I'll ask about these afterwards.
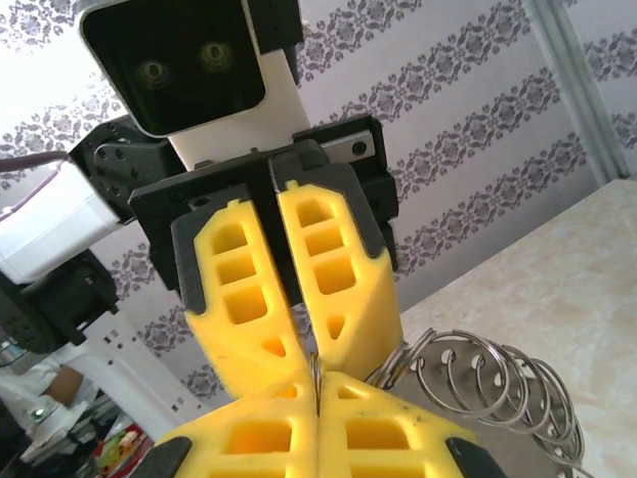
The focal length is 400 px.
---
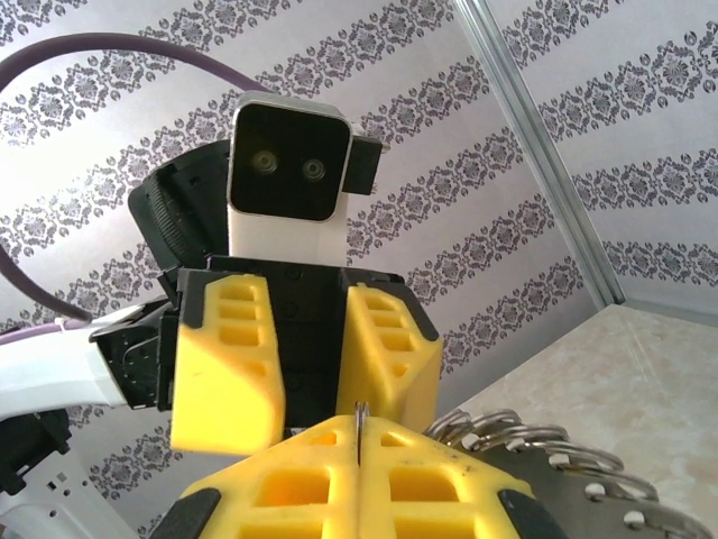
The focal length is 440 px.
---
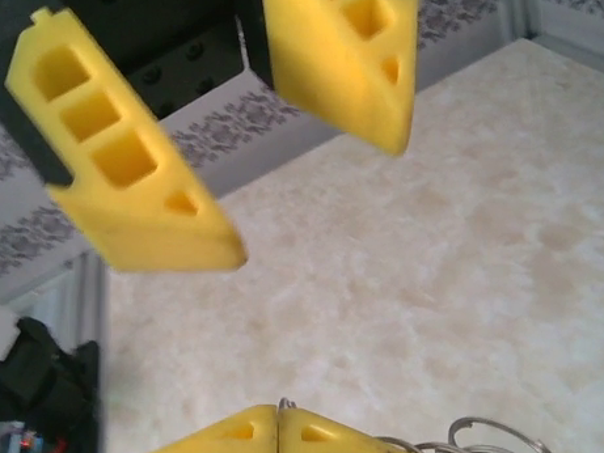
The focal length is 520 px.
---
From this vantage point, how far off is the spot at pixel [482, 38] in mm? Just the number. 816
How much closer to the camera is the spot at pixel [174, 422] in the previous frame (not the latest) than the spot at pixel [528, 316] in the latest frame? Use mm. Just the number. 342
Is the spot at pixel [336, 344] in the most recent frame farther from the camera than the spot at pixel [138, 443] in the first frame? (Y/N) N
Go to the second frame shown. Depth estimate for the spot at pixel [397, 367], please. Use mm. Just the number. 123
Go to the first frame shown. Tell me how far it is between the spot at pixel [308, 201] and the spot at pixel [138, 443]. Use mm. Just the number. 983
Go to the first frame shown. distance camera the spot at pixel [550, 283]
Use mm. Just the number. 590
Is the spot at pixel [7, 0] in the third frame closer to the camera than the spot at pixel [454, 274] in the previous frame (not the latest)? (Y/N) Y
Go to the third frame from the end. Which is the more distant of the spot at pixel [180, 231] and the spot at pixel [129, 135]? spot at pixel [129, 135]
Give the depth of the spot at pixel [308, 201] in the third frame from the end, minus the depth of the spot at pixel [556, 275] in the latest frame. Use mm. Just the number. -351
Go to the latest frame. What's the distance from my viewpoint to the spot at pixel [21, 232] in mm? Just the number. 768
